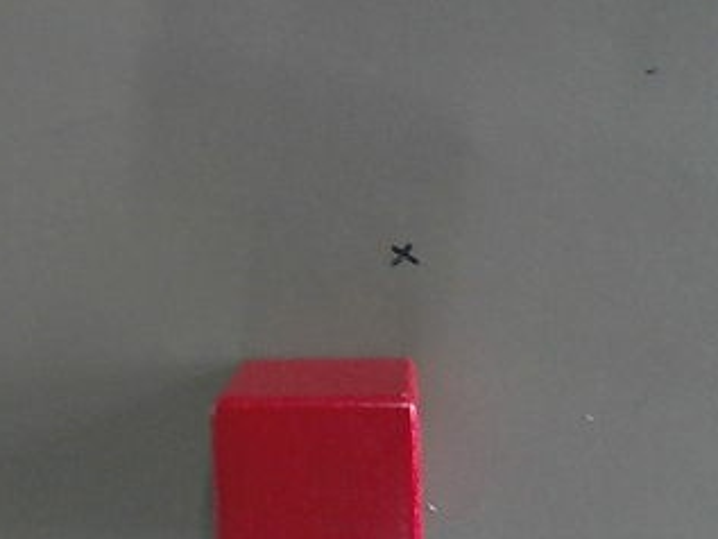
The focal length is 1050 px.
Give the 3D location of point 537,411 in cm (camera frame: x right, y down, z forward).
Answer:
(5.0, 4.0, 30.0)

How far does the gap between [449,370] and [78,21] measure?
144 mm

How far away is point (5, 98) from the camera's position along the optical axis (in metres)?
0.29

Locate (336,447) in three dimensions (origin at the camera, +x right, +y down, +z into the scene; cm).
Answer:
(-0.5, 4.2, 25.1)

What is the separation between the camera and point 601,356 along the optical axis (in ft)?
0.97

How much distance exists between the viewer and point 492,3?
287 millimetres

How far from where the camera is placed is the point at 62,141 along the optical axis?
296mm

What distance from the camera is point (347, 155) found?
29.3 cm

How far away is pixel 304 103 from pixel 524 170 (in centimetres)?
6.4

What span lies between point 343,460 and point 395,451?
0.01 metres

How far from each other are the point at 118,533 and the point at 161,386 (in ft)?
0.15

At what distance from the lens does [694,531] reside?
0.30 meters

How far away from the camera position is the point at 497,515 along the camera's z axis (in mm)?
304

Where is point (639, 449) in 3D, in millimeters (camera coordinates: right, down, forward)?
(79, 50, 300)

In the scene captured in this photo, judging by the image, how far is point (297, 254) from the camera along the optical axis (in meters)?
0.30

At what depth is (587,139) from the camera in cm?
29.0

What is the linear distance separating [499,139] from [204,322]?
0.10 meters

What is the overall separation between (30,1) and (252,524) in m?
0.16
